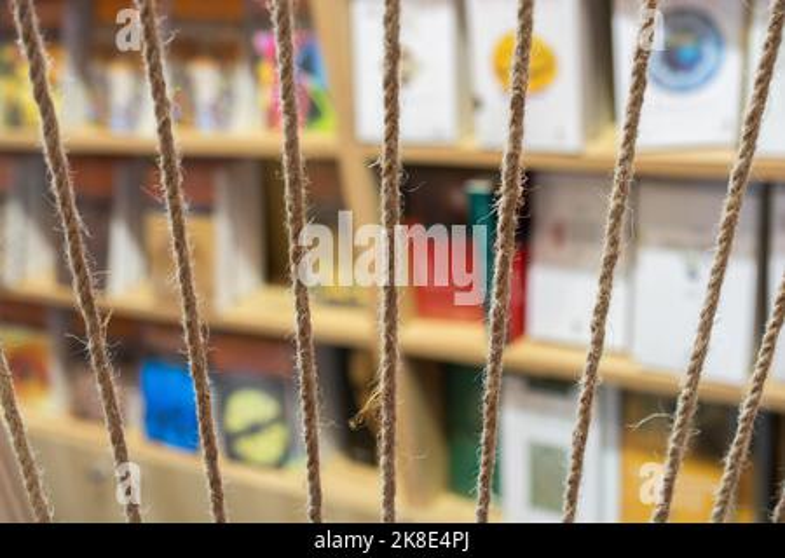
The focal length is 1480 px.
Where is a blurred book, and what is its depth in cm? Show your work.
Pixel: (688, 279)
Endpoints: (684, 183), (705, 377)
Size in the image = √((705 - 684)² + (377 - 183)²) = 195 px
Actual size ≈ 24.5 cm
Depth = focal length × actual size / size in the image = 1480 × 24.5 / 195 = 185.9 cm
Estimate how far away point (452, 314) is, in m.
2.12
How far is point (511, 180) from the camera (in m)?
1.22
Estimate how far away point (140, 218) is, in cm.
238.5
